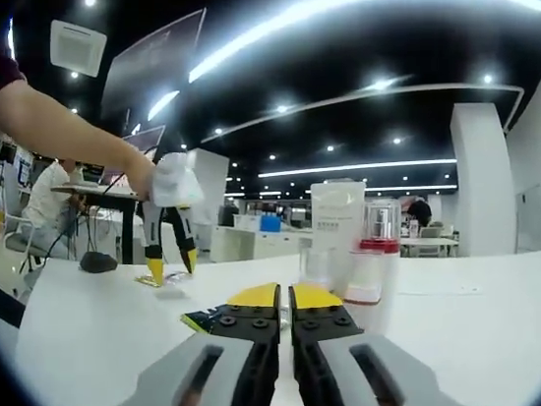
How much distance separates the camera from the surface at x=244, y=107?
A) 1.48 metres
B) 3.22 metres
B) 3.22 metres
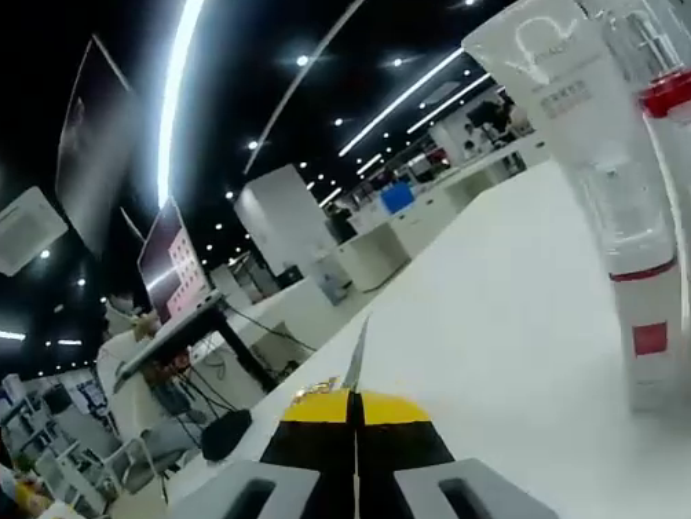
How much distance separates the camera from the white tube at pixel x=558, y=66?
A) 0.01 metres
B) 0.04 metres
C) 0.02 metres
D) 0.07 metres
D) 0.07 metres
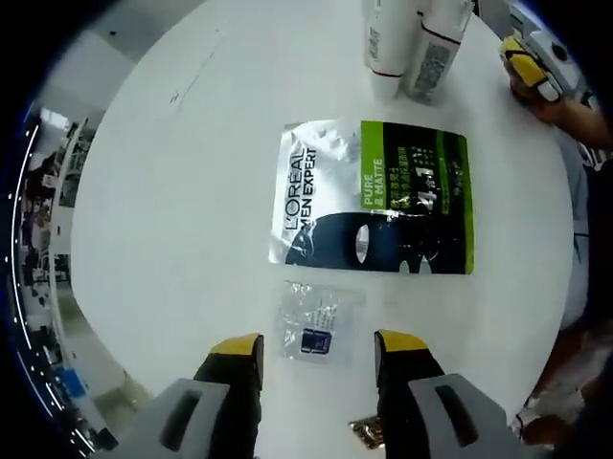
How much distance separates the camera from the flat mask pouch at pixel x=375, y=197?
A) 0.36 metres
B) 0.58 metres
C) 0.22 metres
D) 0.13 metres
D) 0.13 metres
